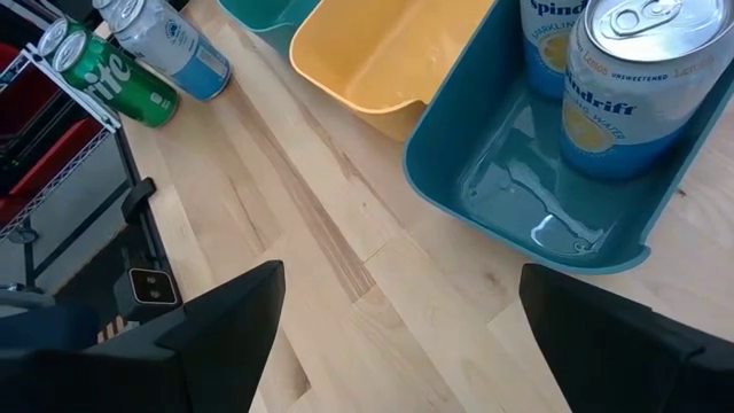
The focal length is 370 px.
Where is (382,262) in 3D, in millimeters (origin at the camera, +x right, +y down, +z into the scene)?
(12, 43, 308)

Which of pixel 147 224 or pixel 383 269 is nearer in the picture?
pixel 383 269

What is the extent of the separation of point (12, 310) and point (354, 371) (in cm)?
122.5

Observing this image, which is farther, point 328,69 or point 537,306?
point 328,69

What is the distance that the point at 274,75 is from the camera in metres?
0.439

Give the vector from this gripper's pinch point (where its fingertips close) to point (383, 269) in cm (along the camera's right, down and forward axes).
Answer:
(0.2, 3.0, 19.7)

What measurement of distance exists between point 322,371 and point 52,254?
7.808 ft

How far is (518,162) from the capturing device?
0.283 metres

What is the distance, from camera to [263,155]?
0.405m

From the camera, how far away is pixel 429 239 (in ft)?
0.976

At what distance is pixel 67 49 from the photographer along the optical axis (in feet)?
1.344

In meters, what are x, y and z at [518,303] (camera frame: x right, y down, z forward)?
(0.105, 0.065, 0.256)

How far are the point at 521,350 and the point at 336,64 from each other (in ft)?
0.959

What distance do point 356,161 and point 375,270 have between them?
0.106 meters

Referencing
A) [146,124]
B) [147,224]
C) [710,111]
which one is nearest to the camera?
[710,111]

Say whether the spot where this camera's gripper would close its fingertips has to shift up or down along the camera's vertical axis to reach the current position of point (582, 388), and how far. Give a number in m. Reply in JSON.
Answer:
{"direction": "down", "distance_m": 0.021}

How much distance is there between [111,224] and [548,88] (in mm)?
2105

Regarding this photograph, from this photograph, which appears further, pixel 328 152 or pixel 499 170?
pixel 328 152

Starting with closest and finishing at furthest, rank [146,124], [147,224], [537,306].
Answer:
[537,306]
[147,224]
[146,124]

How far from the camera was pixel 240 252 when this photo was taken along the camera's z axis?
375 millimetres

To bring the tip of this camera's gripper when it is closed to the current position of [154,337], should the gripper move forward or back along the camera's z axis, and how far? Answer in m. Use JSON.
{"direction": "back", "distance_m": 0.048}

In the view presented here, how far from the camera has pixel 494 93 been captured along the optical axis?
0.933ft

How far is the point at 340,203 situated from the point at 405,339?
132 mm

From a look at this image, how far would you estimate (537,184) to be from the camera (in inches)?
10.75

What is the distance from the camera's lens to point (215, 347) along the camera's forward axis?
6.8cm

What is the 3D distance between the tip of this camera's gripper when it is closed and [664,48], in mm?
149

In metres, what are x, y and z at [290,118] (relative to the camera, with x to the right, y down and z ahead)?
(-0.084, -0.099, 0.405)
